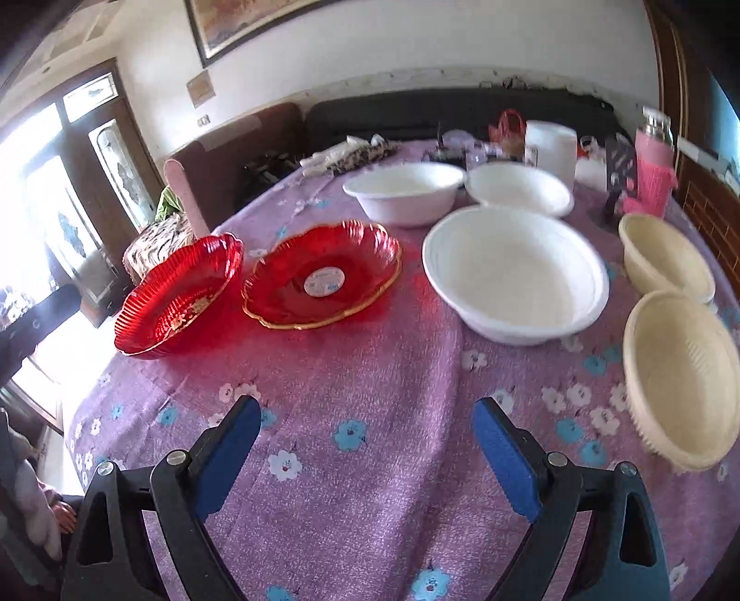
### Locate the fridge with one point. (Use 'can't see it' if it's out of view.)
can't see it

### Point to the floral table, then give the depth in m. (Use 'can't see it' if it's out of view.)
(x=370, y=370), 0.210 metres

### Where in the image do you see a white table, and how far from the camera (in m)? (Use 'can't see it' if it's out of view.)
can't see it

